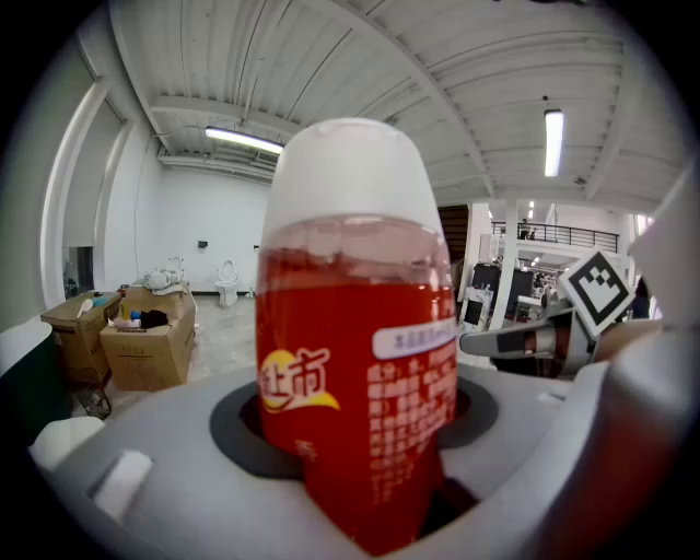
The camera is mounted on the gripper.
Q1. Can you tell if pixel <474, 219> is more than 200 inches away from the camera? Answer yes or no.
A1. no

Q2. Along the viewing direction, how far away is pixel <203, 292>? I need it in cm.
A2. It's about 258.1 centimetres away.

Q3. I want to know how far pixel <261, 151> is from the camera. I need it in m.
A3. About 2.152 metres from the camera.

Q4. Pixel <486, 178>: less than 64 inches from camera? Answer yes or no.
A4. no

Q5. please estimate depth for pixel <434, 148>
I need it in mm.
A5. Pixel <434, 148> sits about 1927 millimetres away.

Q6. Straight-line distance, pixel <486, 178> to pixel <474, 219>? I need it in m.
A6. Somewhere around 1.418 metres.

